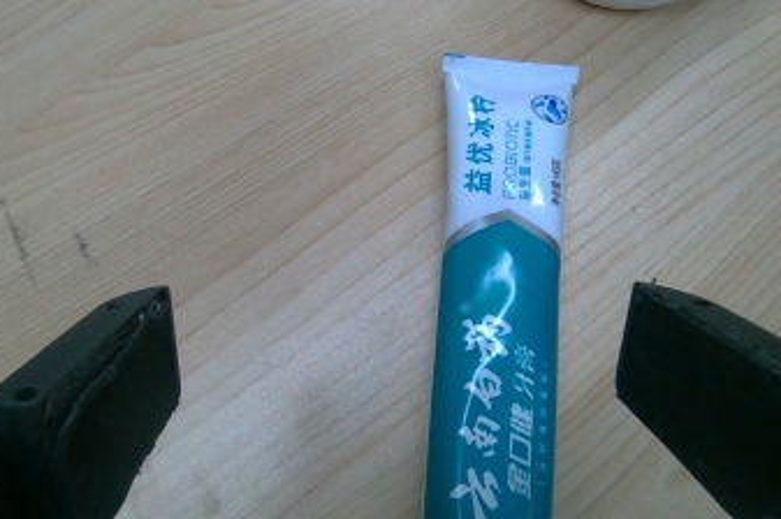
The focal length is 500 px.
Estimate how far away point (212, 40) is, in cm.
20.3
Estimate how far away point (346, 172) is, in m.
0.178
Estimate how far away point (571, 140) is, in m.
0.172
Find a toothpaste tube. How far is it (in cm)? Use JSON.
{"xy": [494, 399], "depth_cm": 12.8}
